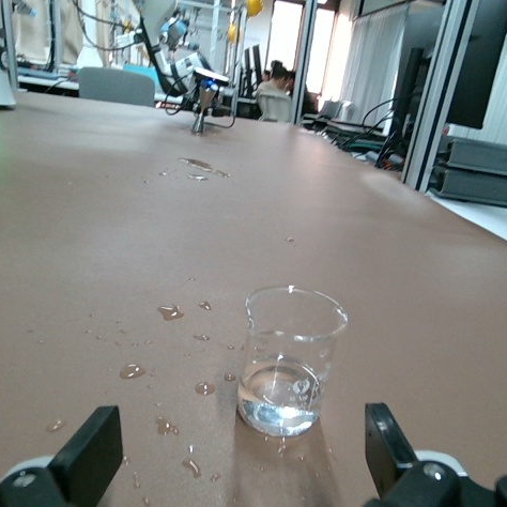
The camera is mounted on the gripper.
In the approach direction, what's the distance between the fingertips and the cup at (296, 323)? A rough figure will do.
6 centimeters

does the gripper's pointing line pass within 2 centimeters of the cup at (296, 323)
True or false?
false

